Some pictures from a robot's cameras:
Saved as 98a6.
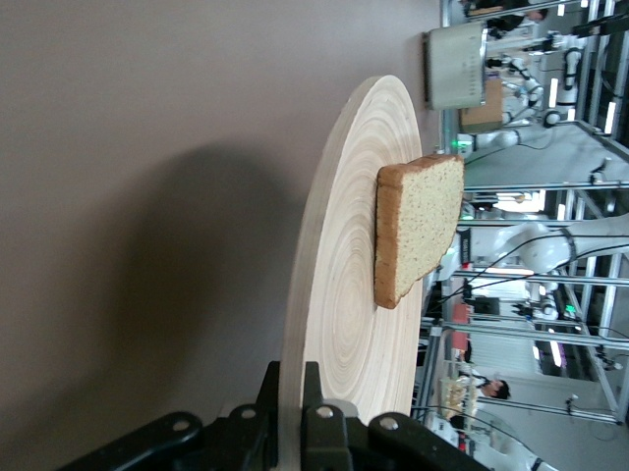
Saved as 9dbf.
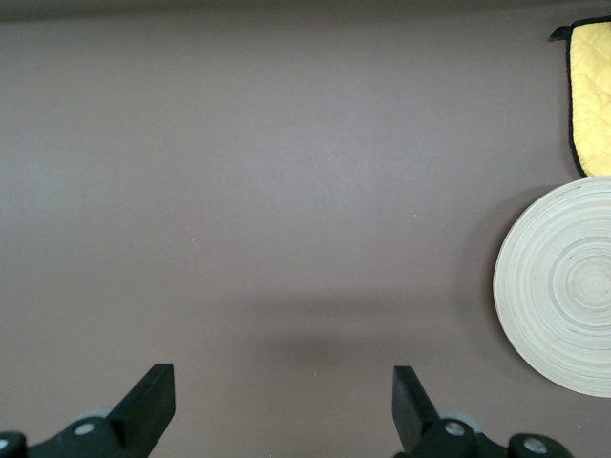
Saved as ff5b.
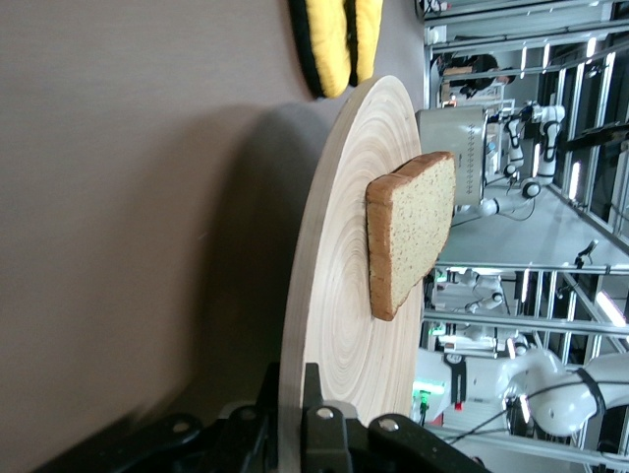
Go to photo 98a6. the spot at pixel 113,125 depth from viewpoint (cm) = 19.1
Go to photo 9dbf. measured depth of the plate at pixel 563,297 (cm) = 51.6
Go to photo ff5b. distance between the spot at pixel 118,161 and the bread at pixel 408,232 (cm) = 18.4
